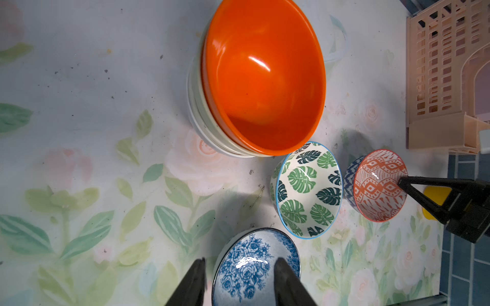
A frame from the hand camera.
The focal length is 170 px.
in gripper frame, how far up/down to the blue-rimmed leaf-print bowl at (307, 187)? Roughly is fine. 0.07m down
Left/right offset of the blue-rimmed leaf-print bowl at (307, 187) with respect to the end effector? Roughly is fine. 0.11m right
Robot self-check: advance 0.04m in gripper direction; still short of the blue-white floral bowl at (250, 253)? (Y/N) Y
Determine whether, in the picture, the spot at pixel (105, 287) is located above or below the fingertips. below
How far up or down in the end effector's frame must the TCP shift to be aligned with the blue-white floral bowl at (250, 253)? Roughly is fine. 0.13m down
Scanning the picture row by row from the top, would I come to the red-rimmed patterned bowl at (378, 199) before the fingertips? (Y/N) Y
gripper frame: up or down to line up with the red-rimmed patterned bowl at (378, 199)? down
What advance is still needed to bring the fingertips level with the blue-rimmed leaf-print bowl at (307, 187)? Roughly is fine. 0.17m
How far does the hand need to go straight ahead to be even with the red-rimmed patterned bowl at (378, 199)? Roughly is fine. 0.21m
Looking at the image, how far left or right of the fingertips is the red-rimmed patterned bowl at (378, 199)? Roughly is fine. 0.27m right
